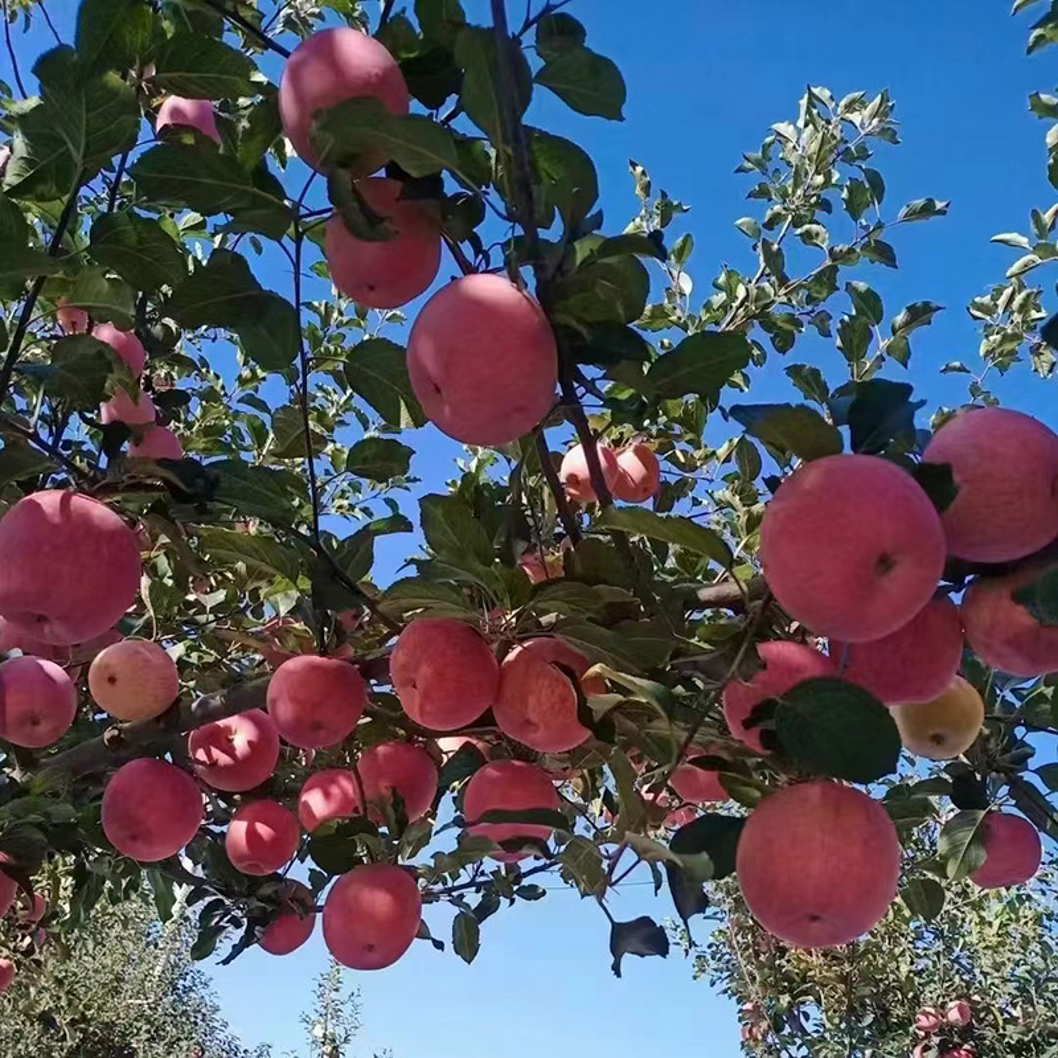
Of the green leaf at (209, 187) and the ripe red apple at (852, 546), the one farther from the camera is the green leaf.
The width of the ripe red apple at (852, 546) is 8.6 cm.
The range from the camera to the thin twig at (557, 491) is 86.8 cm.
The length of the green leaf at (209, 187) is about 8.7 cm.
